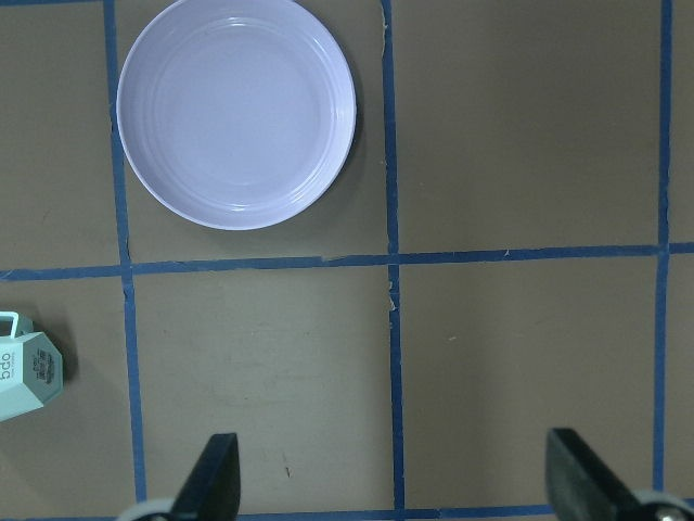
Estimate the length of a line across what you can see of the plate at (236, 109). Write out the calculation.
Real span ≈ 20.2 cm
Opposite edges: (117, 115), (355, 115)
Apparent span = 355 - 117 = 238 px
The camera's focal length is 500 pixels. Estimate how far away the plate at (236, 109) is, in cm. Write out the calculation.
Depth = focal length * real span / apparent span = 500 * 20.2 / 238 = 42.4 cm
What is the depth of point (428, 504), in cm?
47.3
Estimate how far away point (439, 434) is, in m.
0.468
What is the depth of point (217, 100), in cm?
44.5
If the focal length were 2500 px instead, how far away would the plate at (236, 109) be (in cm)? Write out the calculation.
Depth = focal length * real span / apparent span = 2500 * 20.2 / 238 = 212.2 cm
